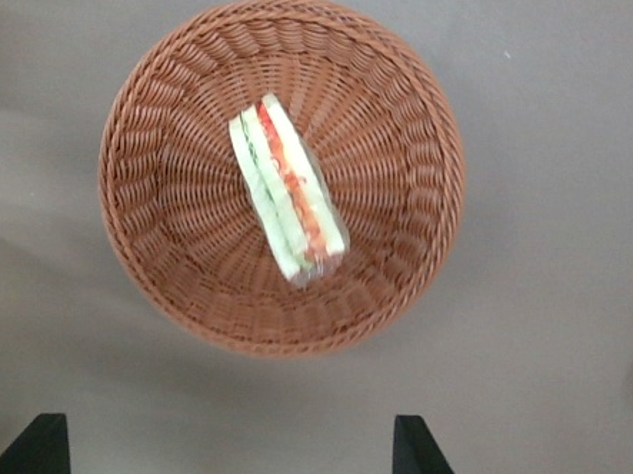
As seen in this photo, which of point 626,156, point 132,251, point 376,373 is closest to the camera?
point 132,251

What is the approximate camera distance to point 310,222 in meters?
0.391

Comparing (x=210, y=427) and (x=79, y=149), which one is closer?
(x=79, y=149)

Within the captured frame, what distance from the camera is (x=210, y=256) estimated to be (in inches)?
19.92

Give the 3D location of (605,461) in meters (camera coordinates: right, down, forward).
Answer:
(0.297, 0.232, 0.587)

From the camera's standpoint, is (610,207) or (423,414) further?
(423,414)

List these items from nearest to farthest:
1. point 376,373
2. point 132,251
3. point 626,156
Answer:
point 132,251 < point 626,156 < point 376,373

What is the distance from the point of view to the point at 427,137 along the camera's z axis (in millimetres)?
449

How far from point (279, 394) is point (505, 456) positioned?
0.243 metres

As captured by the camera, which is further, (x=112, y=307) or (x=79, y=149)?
(x=112, y=307)

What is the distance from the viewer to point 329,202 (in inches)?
15.87

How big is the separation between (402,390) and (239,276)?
202mm

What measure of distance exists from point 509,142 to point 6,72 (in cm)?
44.0

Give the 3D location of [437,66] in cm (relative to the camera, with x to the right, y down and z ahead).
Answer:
(10.1, -14.2, 47.2)

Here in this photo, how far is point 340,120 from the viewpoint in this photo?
0.468m

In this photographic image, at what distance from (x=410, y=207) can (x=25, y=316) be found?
385 millimetres

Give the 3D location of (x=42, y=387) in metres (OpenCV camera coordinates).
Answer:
(-0.283, 0.156, 0.549)

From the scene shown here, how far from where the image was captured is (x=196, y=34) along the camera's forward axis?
0.410 meters

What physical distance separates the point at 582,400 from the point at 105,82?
1.788ft

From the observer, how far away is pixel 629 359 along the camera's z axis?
0.555 metres

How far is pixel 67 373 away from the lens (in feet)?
1.788

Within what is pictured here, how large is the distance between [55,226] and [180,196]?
12.6cm

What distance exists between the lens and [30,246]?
50.7cm
